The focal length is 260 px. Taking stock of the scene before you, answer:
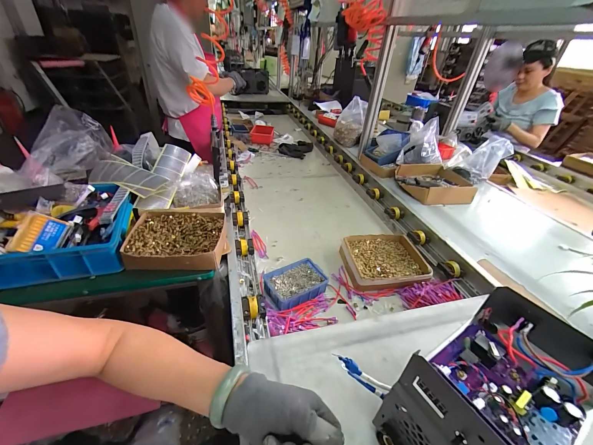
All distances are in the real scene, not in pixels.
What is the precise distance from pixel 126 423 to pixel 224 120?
165.1 cm

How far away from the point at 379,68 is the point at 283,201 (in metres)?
0.690

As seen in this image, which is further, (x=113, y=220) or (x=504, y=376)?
(x=113, y=220)

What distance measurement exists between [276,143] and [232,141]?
0.304 meters

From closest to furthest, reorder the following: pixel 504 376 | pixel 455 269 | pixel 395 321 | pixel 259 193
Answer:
pixel 504 376 → pixel 395 321 → pixel 455 269 → pixel 259 193

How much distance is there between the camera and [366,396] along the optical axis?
1.400 ft

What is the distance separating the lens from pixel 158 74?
4.437 feet

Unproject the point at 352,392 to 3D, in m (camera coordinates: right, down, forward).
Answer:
(0.092, 0.280, 0.434)

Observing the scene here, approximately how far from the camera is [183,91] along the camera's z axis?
4.282ft

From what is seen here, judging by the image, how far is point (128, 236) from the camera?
0.630 meters

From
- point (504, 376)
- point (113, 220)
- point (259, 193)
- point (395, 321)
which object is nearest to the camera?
point (504, 376)

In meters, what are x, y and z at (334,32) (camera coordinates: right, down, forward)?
(0.307, -1.543, 2.132)

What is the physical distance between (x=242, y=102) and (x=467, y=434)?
283.0cm

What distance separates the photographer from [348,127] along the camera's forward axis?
144.6cm

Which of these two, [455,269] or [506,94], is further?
[506,94]

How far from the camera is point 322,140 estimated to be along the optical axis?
1618mm

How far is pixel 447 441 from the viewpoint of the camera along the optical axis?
277 mm

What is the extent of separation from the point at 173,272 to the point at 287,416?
1.457 ft

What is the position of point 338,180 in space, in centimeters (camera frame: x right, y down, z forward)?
(20.6, -20.2, 127.5)

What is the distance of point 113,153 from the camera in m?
0.856

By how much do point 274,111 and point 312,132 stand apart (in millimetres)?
957

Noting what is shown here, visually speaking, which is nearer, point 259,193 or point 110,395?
point 110,395

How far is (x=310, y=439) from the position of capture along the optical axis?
28.1cm
